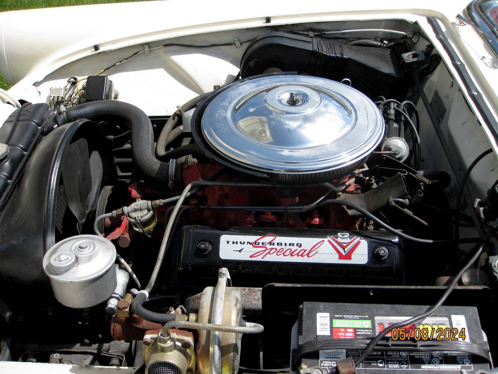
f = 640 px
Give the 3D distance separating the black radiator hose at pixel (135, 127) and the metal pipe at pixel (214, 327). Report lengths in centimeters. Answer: 70.2
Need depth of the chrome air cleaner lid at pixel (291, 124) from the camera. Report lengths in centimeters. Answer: 136.4
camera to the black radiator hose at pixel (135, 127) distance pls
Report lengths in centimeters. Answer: 164.7
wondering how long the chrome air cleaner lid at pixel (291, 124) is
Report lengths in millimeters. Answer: 390
